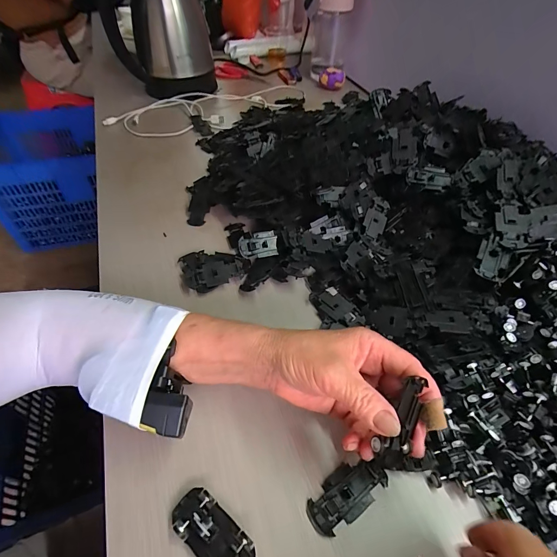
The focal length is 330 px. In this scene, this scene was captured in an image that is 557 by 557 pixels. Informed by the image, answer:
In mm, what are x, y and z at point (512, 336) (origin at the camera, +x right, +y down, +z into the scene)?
(213, 53, 300)

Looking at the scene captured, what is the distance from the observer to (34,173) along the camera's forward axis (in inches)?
44.25

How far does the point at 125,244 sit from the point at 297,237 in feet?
0.795

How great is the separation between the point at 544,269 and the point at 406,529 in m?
0.260

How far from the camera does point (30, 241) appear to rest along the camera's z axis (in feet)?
4.259

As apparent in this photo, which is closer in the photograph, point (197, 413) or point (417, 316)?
point (197, 413)

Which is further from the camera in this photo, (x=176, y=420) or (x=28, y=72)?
(x=28, y=72)

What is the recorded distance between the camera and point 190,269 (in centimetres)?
38.2

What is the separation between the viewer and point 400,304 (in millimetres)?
336

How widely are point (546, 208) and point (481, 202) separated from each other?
0.200 ft

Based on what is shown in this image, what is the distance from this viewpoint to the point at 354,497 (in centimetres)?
24.8

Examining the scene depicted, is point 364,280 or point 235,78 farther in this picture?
point 235,78

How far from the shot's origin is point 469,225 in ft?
1.235

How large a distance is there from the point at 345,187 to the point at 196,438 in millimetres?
343

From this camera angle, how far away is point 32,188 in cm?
115.9

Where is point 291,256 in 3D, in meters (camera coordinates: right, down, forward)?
(0.015, -0.026, 0.381)

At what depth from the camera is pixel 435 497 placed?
0.827 ft

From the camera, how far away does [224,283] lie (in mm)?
375

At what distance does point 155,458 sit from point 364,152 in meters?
0.419

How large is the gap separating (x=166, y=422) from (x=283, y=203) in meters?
0.288

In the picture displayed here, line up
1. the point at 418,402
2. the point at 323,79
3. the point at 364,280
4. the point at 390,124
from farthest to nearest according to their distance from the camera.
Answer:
1. the point at 323,79
2. the point at 390,124
3. the point at 364,280
4. the point at 418,402

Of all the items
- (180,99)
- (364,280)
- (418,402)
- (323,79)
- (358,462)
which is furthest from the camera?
(323,79)

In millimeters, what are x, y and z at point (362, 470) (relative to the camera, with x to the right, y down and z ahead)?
(67, 151, 261)
